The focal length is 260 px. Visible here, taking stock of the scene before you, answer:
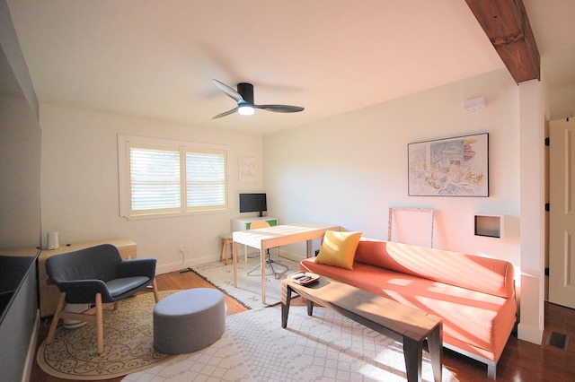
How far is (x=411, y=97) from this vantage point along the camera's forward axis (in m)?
3.18

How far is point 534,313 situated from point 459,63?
89.8 inches

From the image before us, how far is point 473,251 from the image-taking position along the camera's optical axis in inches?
108

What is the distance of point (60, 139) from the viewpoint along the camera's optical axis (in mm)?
3402

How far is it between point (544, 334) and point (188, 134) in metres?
5.09

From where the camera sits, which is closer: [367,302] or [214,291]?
[367,302]

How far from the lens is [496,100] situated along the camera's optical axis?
258 cm

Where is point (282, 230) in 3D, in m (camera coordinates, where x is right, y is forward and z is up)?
(-0.07, 3.70, -0.56)

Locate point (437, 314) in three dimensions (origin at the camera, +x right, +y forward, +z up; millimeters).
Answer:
(1190, 2070, -983)

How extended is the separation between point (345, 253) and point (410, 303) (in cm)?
91

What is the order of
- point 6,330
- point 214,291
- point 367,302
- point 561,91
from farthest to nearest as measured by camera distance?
point 561,91 > point 214,291 > point 367,302 > point 6,330

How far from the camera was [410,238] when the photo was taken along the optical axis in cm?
322

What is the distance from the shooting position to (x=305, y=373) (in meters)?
1.89

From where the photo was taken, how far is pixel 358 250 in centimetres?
322

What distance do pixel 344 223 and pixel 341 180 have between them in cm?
66

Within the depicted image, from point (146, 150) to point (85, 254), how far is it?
189 centimetres

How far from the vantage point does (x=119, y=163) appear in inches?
151

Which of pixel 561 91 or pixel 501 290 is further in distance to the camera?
pixel 561 91

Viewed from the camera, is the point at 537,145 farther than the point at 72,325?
No

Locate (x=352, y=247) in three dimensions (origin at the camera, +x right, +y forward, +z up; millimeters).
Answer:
(763, 3051, -669)

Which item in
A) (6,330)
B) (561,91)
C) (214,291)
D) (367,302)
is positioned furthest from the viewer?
(561,91)

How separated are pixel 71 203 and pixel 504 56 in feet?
15.9

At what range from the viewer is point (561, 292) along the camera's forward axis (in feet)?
9.39
